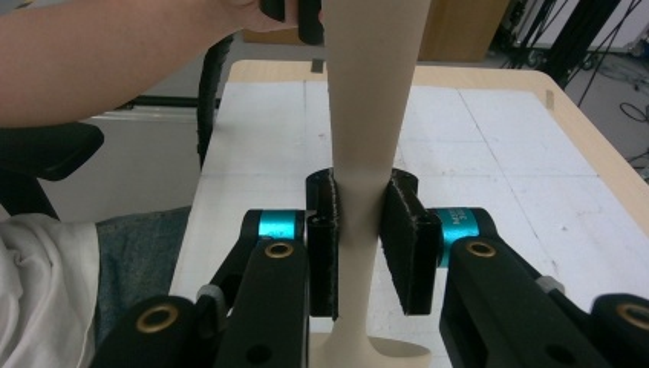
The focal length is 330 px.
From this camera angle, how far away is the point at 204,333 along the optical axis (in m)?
0.06

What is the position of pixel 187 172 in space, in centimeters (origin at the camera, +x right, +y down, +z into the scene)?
(-50.2, -4.0, 122.0)

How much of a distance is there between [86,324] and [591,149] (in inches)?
26.87

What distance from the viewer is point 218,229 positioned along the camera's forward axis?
13.40 inches

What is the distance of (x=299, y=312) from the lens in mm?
53

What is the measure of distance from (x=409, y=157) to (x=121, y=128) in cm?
133.1

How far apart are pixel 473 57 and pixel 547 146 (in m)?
1.92

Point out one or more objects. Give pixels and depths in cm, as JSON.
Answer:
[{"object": "teal sleeve", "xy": [459, 226], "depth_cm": 7.5}]

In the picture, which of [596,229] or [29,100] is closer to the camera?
[29,100]

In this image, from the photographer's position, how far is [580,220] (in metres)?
0.39

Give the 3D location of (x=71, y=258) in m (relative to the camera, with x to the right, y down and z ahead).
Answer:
(-0.285, 0.084, 0.372)

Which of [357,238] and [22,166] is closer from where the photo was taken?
[357,238]

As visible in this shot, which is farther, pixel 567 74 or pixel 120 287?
pixel 567 74

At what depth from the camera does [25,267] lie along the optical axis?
337 mm

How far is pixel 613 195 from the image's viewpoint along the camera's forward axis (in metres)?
0.42

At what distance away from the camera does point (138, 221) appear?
1.398 feet

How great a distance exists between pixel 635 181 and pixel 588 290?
23.7 centimetres

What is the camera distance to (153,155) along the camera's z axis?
1263mm
